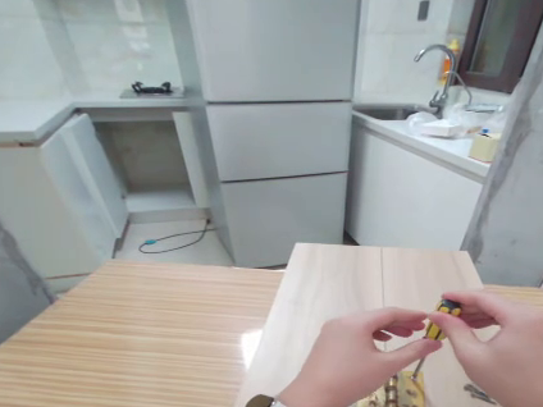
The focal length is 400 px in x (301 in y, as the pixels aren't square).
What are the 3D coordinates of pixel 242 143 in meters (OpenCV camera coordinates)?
(-0.091, -0.259, 1.642)

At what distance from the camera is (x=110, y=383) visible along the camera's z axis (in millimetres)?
447

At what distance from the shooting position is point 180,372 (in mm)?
449

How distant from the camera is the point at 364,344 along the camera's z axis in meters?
0.303

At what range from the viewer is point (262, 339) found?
49.2cm

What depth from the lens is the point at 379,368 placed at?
0.287 m

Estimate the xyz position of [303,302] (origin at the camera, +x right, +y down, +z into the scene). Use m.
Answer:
(0.045, 0.194, 0.571)

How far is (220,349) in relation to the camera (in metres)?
0.485

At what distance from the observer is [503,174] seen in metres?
0.807

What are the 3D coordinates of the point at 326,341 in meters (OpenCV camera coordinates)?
(0.045, 0.155, 0.316)

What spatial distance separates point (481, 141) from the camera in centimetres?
106.3

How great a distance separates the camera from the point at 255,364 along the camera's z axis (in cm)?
44.7
